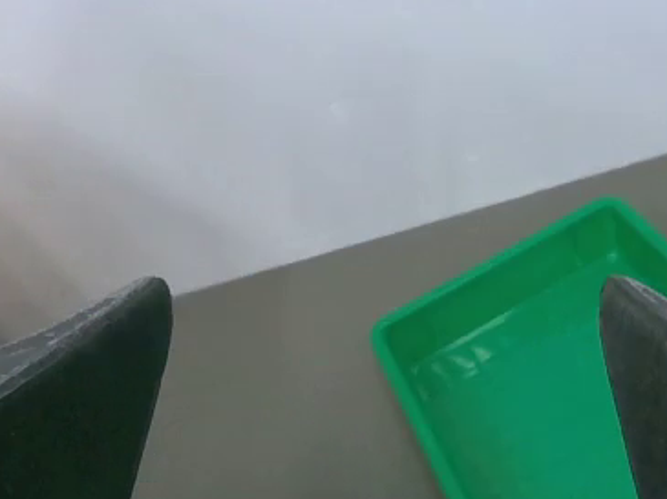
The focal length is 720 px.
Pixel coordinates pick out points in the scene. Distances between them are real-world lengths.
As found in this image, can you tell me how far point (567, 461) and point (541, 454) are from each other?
0.79 inches

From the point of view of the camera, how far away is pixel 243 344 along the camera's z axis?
0.742 m

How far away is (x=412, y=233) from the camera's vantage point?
2.489ft

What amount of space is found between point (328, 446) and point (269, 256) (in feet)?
0.798

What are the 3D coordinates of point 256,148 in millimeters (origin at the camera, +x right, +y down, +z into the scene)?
(-73, -97, 693)

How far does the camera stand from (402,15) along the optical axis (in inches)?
23.35

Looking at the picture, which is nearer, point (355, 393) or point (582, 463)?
point (582, 463)

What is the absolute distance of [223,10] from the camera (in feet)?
1.942

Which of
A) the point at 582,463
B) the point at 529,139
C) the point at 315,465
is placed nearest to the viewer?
the point at 582,463

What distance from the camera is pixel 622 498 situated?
0.495 metres

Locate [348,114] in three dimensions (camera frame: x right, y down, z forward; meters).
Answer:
(0.014, -0.127, 0.665)

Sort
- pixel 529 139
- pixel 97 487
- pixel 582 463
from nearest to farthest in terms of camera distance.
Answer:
pixel 97 487 → pixel 582 463 → pixel 529 139

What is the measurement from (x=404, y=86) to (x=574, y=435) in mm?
330

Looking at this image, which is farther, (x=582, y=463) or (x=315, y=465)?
(x=315, y=465)

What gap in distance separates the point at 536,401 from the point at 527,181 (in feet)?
0.805

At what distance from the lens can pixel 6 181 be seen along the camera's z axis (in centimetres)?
72.2

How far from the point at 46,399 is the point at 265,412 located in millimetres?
586

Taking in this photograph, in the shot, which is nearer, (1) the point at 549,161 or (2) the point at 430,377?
(2) the point at 430,377

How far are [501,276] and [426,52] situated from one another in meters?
0.208

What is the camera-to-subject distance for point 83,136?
683 millimetres

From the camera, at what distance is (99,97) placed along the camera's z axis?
25.75 inches

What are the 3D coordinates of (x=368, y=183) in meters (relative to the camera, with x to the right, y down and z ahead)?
(0.036, -0.067, 0.723)

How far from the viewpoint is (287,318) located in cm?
74.2
